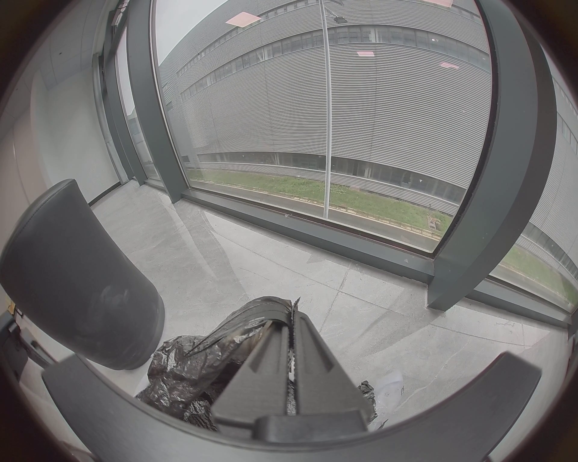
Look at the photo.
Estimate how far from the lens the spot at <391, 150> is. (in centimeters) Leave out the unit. 29.5
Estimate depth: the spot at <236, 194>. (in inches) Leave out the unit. 28.2
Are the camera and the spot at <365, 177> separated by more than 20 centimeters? yes
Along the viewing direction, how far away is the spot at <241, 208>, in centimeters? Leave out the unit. 67.2
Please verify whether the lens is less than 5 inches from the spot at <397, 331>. no
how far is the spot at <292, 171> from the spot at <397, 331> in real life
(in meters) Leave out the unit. 0.531
